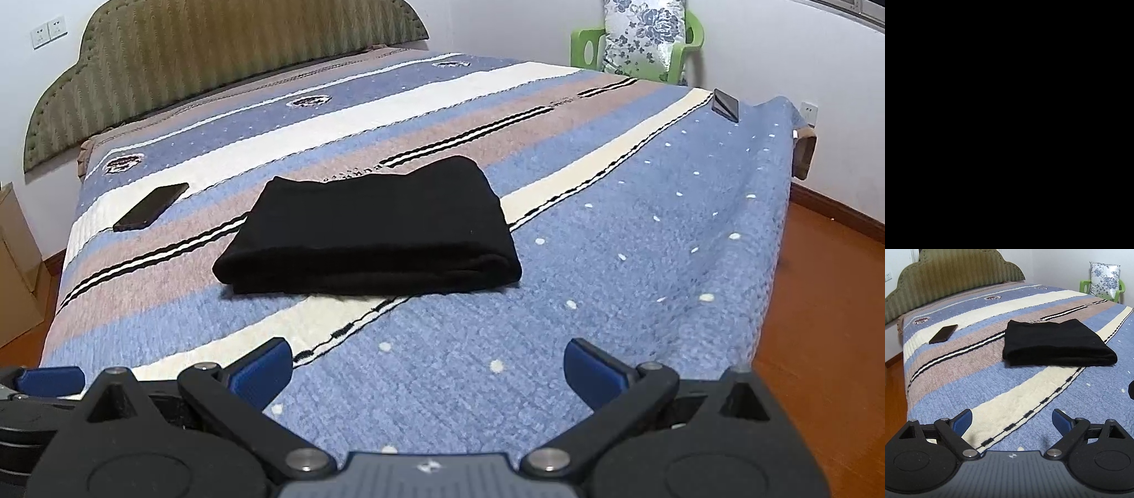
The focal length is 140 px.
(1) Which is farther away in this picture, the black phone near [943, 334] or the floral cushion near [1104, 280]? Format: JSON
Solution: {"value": "floral cushion"}
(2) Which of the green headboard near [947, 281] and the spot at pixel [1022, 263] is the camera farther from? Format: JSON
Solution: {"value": "spot at pixel [1022, 263]"}
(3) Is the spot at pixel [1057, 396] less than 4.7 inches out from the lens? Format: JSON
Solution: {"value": false}
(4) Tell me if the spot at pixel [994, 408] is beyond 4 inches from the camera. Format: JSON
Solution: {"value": true}
